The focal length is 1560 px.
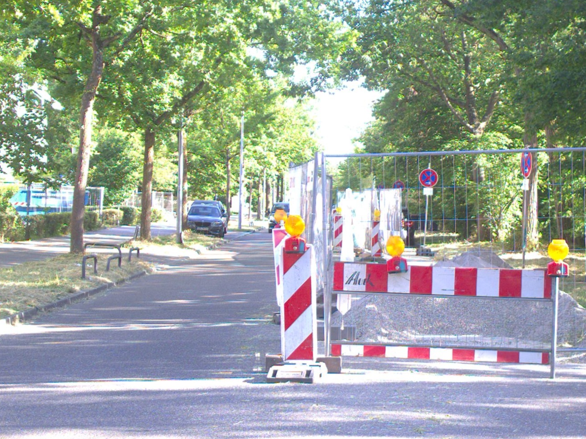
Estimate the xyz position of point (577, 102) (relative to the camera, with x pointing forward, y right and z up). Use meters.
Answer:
(27.45, 5.03, 2.06)

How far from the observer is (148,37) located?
37473 mm

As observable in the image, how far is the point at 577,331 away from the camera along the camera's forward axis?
58.3 ft

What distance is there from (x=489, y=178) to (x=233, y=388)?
40868 millimetres

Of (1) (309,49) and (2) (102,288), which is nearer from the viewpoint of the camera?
(2) (102,288)

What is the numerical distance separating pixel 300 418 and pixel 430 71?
48734mm

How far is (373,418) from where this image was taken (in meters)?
11.1

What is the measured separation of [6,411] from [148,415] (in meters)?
1.25

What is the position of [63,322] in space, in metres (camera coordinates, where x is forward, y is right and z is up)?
(21.11, -3.11, -1.39)

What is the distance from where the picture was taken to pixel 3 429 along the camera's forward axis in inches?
430

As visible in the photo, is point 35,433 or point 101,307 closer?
point 35,433

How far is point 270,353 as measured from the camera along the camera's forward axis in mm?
16169

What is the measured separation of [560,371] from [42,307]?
31.2ft

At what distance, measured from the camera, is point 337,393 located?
12683 millimetres

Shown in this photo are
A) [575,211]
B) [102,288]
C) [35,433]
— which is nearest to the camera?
[35,433]

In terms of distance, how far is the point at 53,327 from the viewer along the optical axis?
67.0 feet

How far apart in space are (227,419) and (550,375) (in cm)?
430

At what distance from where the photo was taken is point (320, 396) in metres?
12.5

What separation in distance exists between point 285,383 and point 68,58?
3535 centimetres

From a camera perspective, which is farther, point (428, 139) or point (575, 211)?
point (428, 139)

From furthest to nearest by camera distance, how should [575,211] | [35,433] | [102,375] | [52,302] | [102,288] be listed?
[575,211], [102,288], [52,302], [102,375], [35,433]

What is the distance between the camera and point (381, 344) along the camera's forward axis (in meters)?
16.5

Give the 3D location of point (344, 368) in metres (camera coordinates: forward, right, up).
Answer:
(14.04, 0.47, -1.33)
